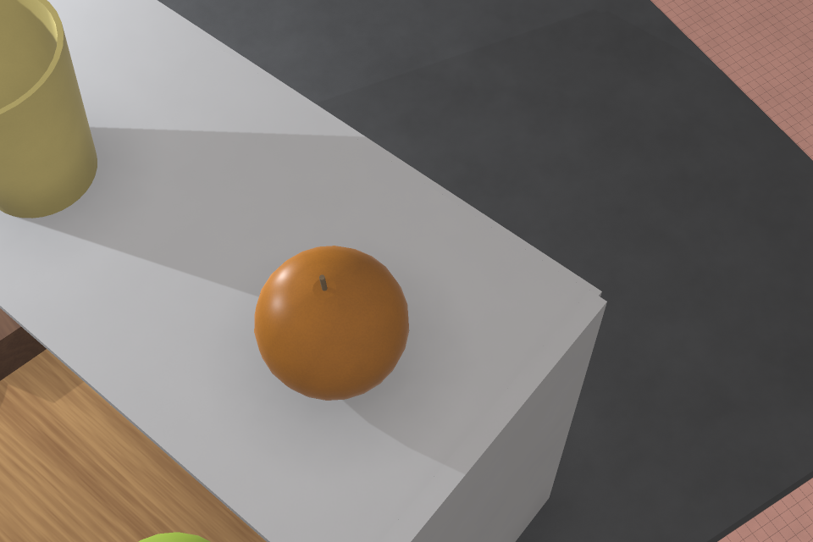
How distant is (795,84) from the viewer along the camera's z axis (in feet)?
6.06

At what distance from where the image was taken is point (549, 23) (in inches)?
41.67

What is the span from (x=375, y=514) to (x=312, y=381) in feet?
0.23

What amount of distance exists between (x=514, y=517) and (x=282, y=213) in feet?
0.97

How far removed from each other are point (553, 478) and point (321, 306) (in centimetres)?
37.3

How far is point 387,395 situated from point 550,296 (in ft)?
0.33

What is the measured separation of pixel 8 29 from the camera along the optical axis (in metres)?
0.52

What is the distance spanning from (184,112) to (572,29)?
0.58m

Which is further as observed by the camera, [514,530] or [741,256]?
[741,256]

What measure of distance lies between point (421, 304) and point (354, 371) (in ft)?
0.27

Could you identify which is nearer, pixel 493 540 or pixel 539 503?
pixel 493 540

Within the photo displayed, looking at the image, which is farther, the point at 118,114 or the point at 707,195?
the point at 707,195

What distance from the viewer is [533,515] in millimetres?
789

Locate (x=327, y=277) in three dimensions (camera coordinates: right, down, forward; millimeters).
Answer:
(-36, 3, 448)

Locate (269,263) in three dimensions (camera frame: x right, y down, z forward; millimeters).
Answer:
(-73, -4, 531)

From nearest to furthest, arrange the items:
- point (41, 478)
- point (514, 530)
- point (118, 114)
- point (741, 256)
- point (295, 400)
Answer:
1. point (295, 400)
2. point (118, 114)
3. point (41, 478)
4. point (514, 530)
5. point (741, 256)

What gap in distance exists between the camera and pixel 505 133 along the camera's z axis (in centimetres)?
98.9

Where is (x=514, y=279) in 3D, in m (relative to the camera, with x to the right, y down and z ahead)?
(0.056, 0.004, 0.521)

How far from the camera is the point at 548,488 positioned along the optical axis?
0.76 meters

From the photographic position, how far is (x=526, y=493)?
679 millimetres

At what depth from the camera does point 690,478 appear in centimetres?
80.9

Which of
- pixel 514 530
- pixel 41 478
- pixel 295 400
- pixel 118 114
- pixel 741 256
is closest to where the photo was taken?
pixel 295 400

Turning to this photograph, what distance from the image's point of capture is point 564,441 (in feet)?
2.25
